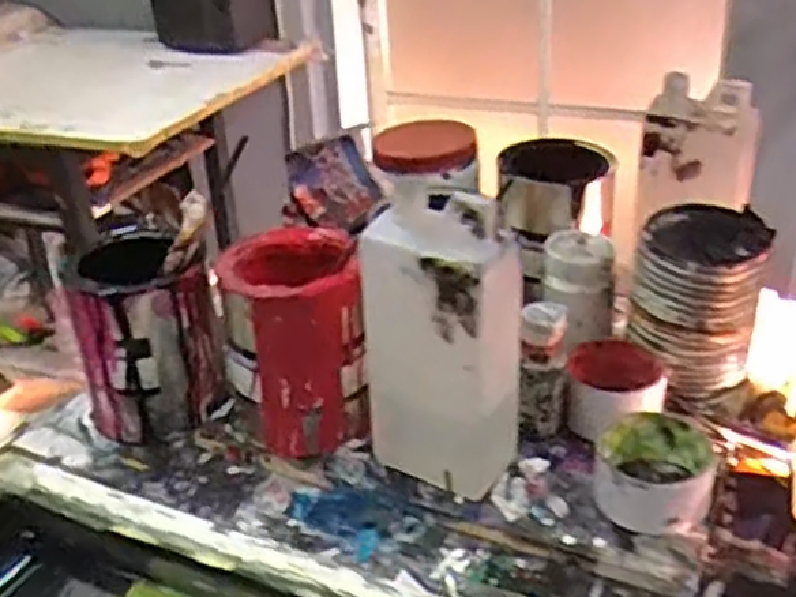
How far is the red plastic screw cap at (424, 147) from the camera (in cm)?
86.9
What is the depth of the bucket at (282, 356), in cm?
70.1
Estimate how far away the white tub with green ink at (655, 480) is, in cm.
65.2
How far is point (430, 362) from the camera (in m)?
0.609
